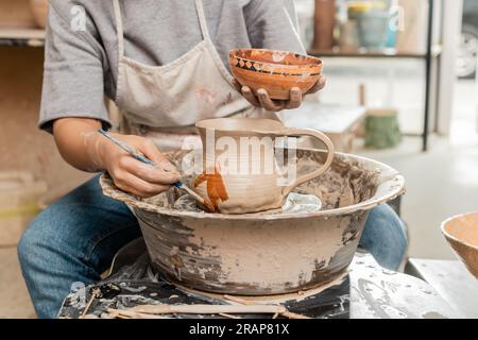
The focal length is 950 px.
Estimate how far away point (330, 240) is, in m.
1.206
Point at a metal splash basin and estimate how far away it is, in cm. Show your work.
Position in the image: (266, 233)
Endpoints: (149, 252), (404, 190)
Size in pixels = sqrt((404 - 149)^2 + (252 - 190)^2) = 262 px
Physical size: about 33.3 cm
Distance from the camera = focal length * physical size / size in pixels = 950 * 33.3 / 262 = 120.7 cm
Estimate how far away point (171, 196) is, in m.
1.402
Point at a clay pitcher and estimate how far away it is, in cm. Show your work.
Position in the image: (251, 164)
Endpoints: (193, 176), (333, 153)
Size in pixels = sqrt((333 - 193)^2 + (176 - 153)^2) = 142 px
Physical size: about 18.7 cm
Distance from the camera = focal length * physical size / size in pixels = 950 * 18.7 / 142 = 125.1 cm
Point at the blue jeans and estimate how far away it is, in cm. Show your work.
Position in the image: (111, 228)
Endpoints: (18, 248), (404, 232)
Size in pixels = sqrt((404 - 18)^2 + (248 - 232)^2) = 386 px
Physical size: about 60.1 cm
Distance from the camera = focal length * physical size / size in pixels = 950 * 60.1 / 386 = 147.9 cm
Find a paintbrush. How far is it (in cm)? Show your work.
Position in the image: (152, 164)
Endpoints: (99, 129), (215, 209)
Size in pixels = sqrt((215 - 99)^2 + (209 - 129)^2) = 141 px
Physical size: about 18.9 cm
Distance from the camera = focal length * physical size / size in pixels = 950 * 18.9 / 141 = 127.3 cm
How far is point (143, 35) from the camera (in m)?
1.515
